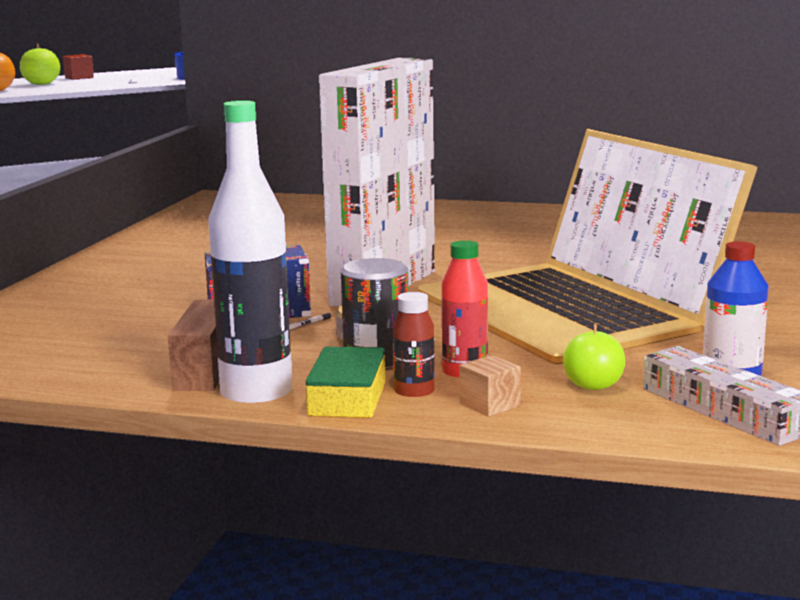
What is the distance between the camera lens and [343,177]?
1473 millimetres

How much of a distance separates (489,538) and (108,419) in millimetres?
1214

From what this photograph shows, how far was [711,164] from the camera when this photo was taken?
143.2 centimetres

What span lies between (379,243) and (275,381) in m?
0.350

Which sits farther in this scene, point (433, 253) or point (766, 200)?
point (766, 200)

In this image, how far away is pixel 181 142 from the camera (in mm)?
2142

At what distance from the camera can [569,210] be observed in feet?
5.388

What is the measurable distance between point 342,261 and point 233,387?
327mm

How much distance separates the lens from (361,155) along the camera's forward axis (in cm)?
145.9

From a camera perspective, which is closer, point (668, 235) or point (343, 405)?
point (343, 405)

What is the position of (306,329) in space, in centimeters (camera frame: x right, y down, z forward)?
(-11.3, 3.6, 144.7)

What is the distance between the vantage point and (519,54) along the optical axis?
2010 millimetres

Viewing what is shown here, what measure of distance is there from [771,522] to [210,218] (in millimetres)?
1357

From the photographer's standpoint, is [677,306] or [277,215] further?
[677,306]

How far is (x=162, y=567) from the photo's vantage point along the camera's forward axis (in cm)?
217.2

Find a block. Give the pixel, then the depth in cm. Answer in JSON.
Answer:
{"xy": [194, 349], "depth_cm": 124.7}

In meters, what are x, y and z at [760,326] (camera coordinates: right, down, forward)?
(0.376, 0.028, 1.245)

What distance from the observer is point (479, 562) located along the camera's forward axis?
2.309m
